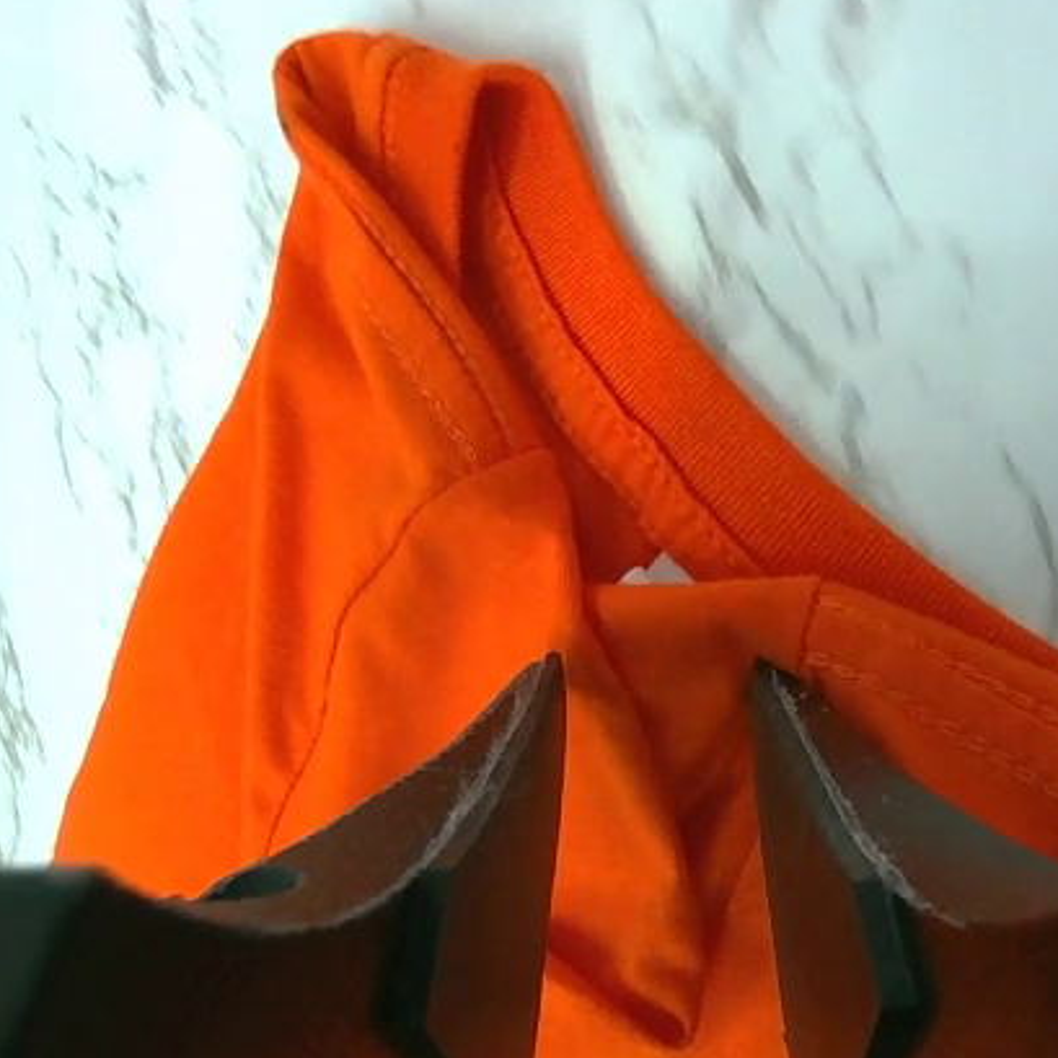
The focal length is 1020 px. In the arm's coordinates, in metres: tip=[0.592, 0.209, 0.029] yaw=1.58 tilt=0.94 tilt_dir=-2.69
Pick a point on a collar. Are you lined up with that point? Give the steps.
Collar: pixel (624, 417)
Spot straight below the gripper: (661, 687)
Gap right in the picture ~ -0.009 m
Gap up in the picture ~ 0.040 m
Picture right, in the arm's axes = (cos(yaw), sin(yaw)) = (cos(1.58), sin(1.58)) = (-0.009, 1.000)
Picture up, in the arm's axes = (-sin(yaw), cos(yaw)) = (-1.000, -0.009)
Move = gap right * picture right + gap up * picture up = -0.009 * (-0.009, 1.000) + 0.040 * (-1.000, -0.009) = (-0.040, -0.009) m
Target = tip + move = (0.592, 0.209) + (-0.040, -0.009) = (0.552, 0.200) m
Distance to move = sqrt((-0.040)**2 + (-0.009)**2) = 0.041 m
Lined up (within 0.02 m)? 0.041 >= 0.02, so no
